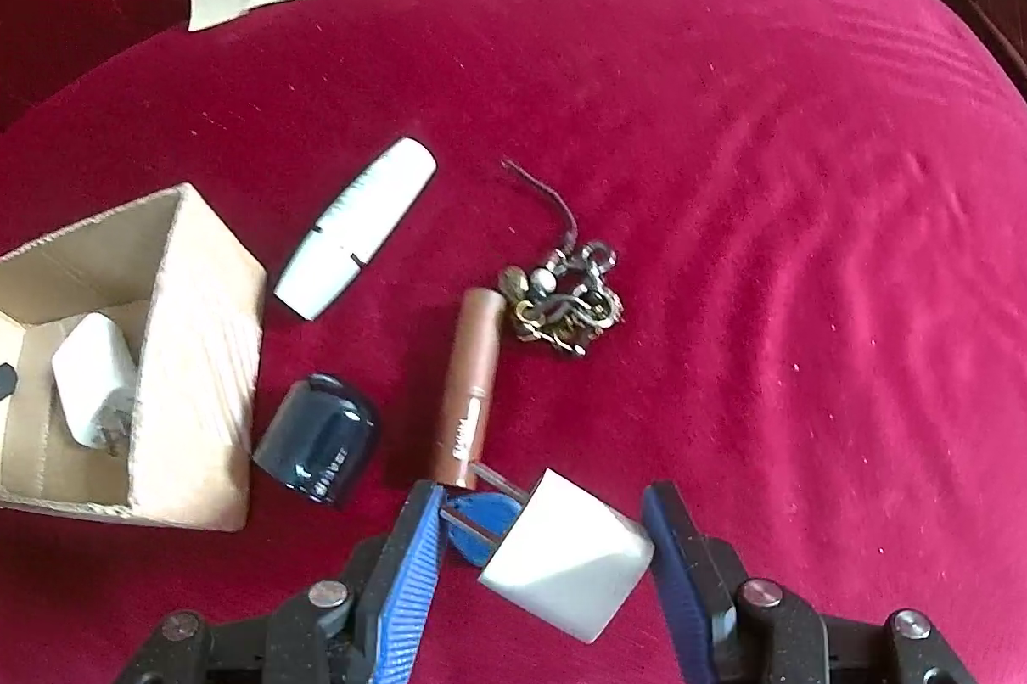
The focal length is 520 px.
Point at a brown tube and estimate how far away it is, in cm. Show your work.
Pixel: (463, 419)
Opposite edges: (452, 484), (486, 289)
Size in the image = √((486 − 452)² + (484 − 289)²) = 198 px
Physical size ≈ 7.3 cm
Distance = focal length × physical size / size in the image = 520 × 7.3 / 198 = 19.2 cm
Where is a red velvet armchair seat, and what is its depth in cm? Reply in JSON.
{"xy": [874, 354], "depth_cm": 20.3}
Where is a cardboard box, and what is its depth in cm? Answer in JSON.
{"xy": [162, 266], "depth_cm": 13.6}
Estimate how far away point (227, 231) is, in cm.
17.5
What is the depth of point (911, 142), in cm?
23.8
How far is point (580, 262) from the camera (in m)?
0.206
